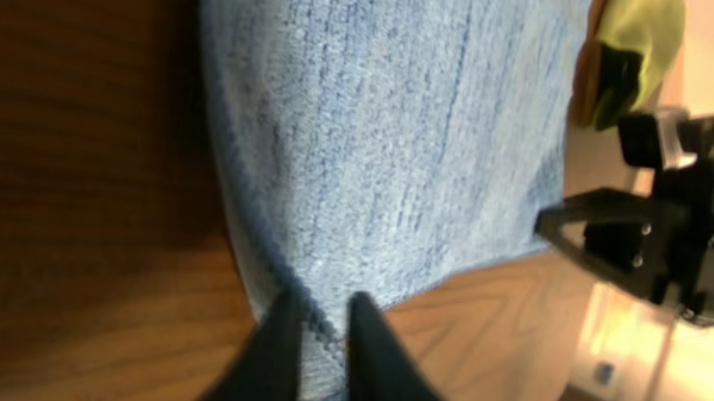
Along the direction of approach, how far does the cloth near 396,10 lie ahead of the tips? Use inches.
Roughly 3.0 in.
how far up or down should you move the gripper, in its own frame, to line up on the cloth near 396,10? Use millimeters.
Move 50 mm up.
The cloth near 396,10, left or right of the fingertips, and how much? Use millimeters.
Approximately 24 mm to the right.
